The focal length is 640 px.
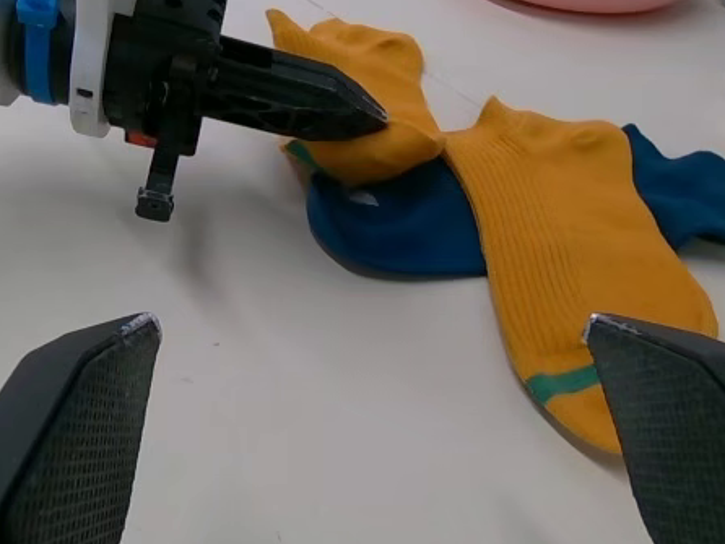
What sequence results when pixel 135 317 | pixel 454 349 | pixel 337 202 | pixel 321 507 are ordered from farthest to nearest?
pixel 337 202, pixel 454 349, pixel 321 507, pixel 135 317

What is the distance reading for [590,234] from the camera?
26.6 centimetres

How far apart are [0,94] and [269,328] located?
0.13 m

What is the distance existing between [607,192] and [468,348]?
0.11m

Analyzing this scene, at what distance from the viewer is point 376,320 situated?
23.5 cm

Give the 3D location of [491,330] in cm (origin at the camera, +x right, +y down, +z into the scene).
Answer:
(4.7, 2.1, 23.6)

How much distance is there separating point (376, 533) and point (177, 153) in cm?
14.7

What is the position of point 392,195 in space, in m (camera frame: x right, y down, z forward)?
(0.013, -0.033, 0.282)

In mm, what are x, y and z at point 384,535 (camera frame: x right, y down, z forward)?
(6, 72, 176)

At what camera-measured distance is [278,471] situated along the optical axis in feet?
0.61

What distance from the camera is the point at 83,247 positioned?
250 mm

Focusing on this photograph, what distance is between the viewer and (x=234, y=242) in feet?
0.85

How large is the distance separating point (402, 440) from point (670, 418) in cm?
12.4

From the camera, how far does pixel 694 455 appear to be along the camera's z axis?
3.08 inches

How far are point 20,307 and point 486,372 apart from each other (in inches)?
6.63

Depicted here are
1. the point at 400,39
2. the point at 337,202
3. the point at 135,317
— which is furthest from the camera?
the point at 400,39

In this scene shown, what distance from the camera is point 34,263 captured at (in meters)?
0.24

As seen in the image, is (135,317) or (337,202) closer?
(135,317)

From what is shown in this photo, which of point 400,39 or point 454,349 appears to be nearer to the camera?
point 454,349

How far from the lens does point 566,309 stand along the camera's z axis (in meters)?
0.24

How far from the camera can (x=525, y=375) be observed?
213 millimetres

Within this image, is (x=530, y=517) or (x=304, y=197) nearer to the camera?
(x=530, y=517)

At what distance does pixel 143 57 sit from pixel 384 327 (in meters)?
0.13
